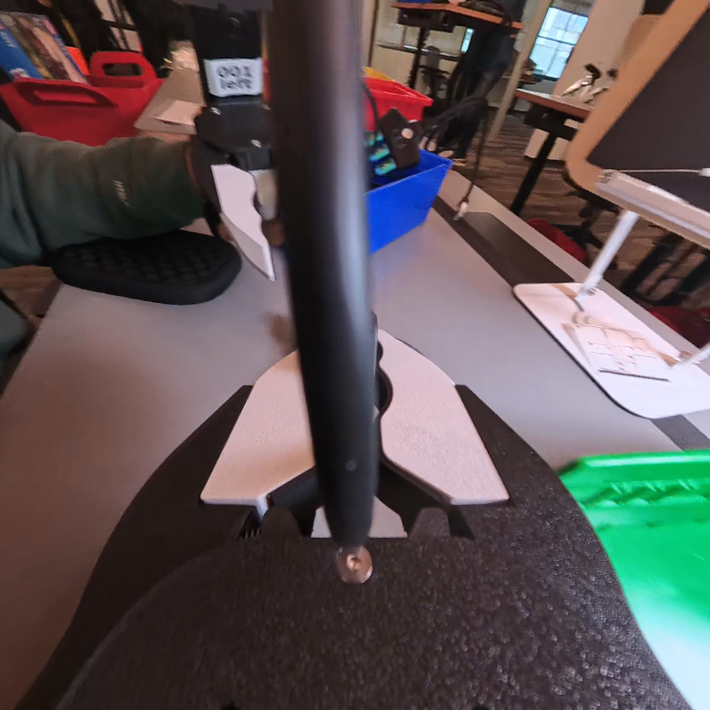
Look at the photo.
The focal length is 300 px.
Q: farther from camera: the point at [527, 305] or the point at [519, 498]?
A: the point at [527, 305]
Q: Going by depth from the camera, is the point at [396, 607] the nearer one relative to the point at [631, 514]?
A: yes
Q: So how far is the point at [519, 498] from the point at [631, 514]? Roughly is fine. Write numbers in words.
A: nine inches
